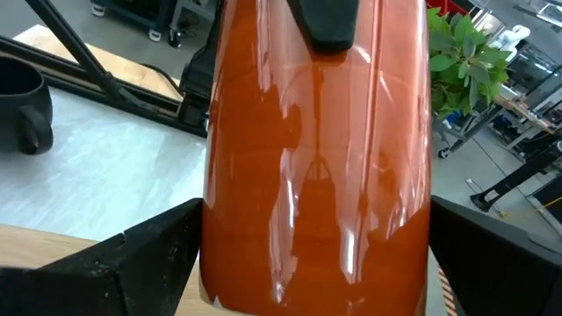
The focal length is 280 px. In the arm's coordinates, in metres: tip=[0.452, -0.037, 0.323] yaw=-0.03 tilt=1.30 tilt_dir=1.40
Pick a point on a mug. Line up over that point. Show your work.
Mug: pixel (26, 104)
Going straight down, the gripper lands at: (309, 207)
Gap right in the picture ≈ -0.254 m
Gap up in the picture ≈ 0.232 m
Picture right, in the arm's axes = (cos(yaw), sin(yaw)) = (cos(-0.03), sin(-0.03)) = (1.000, -0.030)
Picture up, in the arm's axes = (-sin(yaw), cos(yaw)) = (0.030, 1.000)
Move = gap right × picture right + gap up × picture up = -0.254 × (1.000, -0.030) + 0.232 × (0.030, 1.000) = (-0.247, 0.240) m
Target = tip + move = (0.452, -0.037) + (-0.247, 0.240) = (0.205, 0.203) m
Distance to move = √((-0.247)² + 0.240²) = 0.344 m
Lined up to begin with (within 0.02 m)? 0.344 ≥ 0.02, so no
